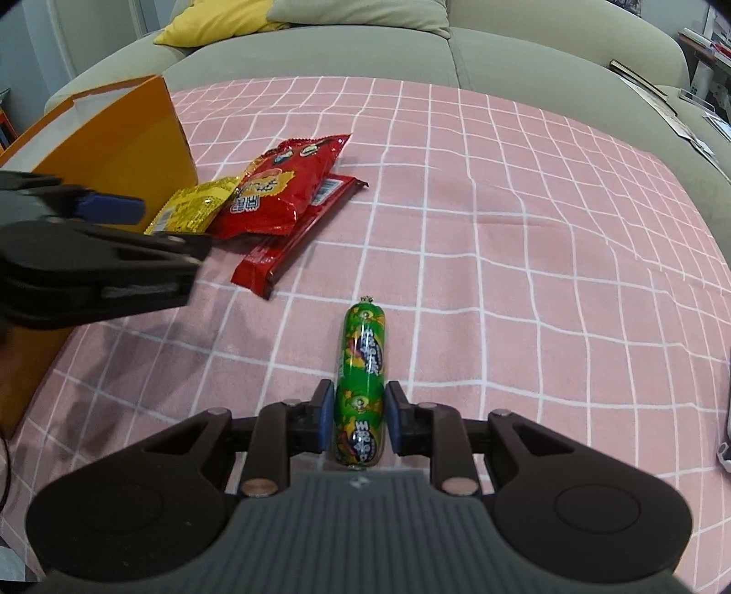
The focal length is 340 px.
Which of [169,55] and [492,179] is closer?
[492,179]

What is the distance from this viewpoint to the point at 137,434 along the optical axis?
0.16 metres

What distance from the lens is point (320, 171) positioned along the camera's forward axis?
228 mm

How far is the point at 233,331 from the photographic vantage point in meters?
0.20

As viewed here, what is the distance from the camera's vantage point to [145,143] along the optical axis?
20.5 centimetres

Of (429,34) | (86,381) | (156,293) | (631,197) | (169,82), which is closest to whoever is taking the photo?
(156,293)

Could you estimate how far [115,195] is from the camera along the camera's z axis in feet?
0.52

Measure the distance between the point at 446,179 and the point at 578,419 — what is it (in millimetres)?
207

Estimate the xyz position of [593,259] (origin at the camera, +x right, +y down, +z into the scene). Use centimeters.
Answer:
(17.6, -3.7, 21.3)

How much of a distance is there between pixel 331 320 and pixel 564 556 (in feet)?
0.57

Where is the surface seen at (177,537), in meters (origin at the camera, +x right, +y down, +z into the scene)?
(-0.029, 0.036, 0.040)

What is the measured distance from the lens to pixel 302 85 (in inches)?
15.76

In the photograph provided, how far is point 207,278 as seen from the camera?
0.22 metres

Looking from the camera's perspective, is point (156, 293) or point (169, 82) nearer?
point (156, 293)

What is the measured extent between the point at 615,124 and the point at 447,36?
0.47 metres

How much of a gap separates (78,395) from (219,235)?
0.501ft

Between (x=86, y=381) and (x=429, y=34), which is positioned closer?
(x=86, y=381)

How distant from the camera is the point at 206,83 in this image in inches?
18.30

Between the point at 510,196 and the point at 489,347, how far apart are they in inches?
5.65

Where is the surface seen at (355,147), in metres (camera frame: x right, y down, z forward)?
(-0.004, -0.151, 0.297)

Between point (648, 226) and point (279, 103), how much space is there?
44.6 cm

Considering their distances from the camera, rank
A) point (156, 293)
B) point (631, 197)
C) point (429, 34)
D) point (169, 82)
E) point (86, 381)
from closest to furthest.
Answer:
1. point (156, 293)
2. point (86, 381)
3. point (631, 197)
4. point (169, 82)
5. point (429, 34)

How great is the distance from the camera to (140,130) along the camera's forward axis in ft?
0.64
